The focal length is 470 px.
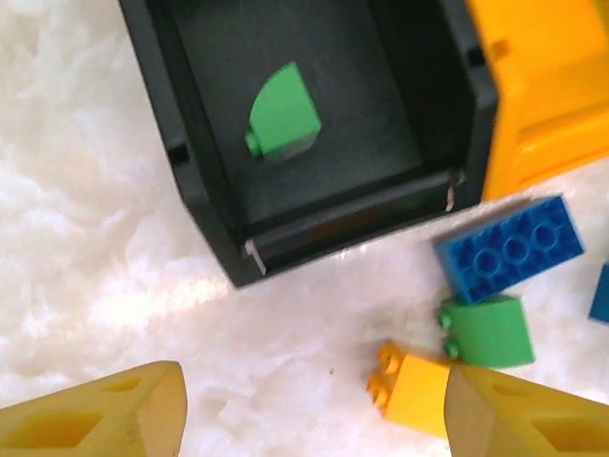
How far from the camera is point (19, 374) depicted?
0.238 metres

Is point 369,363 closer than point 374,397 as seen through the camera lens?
No

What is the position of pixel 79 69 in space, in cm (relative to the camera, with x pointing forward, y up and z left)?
(23.8, 8.1, 11.5)

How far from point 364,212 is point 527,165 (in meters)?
0.077

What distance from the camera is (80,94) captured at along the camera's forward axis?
0.238 meters

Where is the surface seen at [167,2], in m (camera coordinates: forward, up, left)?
(0.235, 0.115, 0.069)

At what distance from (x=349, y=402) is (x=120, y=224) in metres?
0.149

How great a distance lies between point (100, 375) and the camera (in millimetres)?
240

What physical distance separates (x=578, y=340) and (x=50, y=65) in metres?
0.314

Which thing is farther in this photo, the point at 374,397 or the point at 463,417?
the point at 374,397

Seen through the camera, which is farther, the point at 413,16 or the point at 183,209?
the point at 183,209

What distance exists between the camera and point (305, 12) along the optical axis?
0.793 feet

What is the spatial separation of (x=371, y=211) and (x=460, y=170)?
4.2 cm

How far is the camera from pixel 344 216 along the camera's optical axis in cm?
20.0

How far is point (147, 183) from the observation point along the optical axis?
0.788 ft

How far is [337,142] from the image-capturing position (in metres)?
0.242

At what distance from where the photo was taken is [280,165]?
24.1 cm

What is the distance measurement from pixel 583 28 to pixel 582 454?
261 millimetres

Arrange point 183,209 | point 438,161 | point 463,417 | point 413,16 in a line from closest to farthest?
1. point 463,417
2. point 413,16
3. point 438,161
4. point 183,209

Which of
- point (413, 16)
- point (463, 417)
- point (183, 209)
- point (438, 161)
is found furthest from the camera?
point (183, 209)

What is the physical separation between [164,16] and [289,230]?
0.111 m

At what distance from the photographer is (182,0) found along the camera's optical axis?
9.40 inches

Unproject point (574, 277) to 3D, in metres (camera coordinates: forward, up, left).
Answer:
(0.252, -0.027, -0.147)
